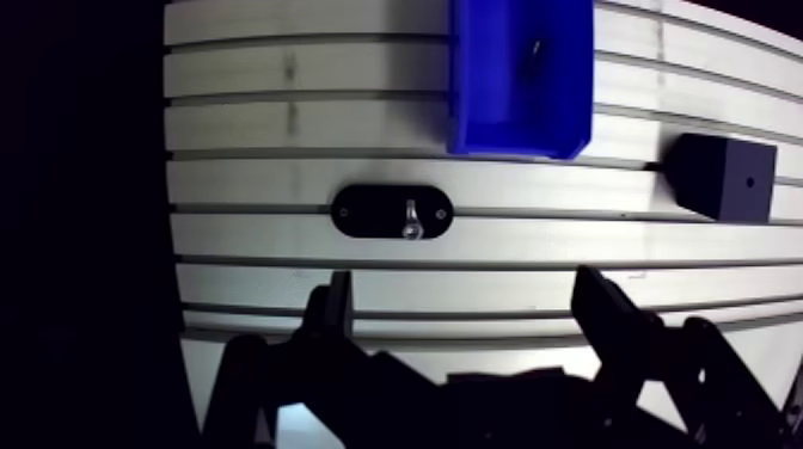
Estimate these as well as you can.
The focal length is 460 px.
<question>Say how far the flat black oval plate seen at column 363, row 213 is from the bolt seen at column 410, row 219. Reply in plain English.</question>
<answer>I get 1.6 in.</answer>
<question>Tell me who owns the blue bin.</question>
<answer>Can't tell from the photo.</answer>
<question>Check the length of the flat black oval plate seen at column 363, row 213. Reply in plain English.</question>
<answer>Looks like 4.2 in.</answer>
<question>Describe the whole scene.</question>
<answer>A black gripper reaches over a pale, slotted metal work surface. On the surface are a blue open bin, a black oval plate with a small shiny metal piece on it, and a dark block with a hole in it. The left side of the view is very dark.</answer>
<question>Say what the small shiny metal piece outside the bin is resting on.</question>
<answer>It is resting on the black oval plate.</answer>
